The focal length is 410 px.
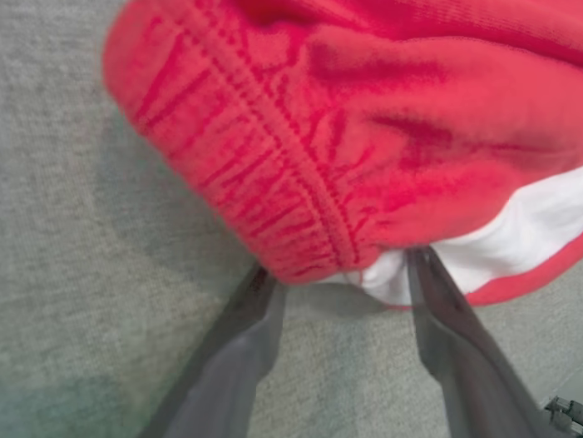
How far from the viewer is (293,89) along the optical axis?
0.217 ft

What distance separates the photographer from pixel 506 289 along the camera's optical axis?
129mm

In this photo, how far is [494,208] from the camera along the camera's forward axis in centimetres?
9.7

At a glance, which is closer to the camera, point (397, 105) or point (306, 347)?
point (397, 105)

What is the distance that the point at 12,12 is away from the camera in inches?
3.53

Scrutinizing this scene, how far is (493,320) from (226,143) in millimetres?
125

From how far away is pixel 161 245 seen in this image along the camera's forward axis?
9.3 centimetres

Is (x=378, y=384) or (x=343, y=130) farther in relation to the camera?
(x=378, y=384)

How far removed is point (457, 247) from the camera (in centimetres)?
10.0

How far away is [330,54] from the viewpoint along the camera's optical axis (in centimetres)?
6.7

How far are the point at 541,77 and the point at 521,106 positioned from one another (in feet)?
0.036

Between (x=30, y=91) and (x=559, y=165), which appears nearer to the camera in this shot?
(x=30, y=91)

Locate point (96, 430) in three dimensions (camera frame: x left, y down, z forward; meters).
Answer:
(0.038, 0.042, 0.082)

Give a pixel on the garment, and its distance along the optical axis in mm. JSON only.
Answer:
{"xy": [386, 72], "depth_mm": 73}

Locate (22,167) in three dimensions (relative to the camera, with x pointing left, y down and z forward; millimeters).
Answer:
(52, -10, 84)

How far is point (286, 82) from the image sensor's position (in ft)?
0.215

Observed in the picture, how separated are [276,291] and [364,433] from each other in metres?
0.057
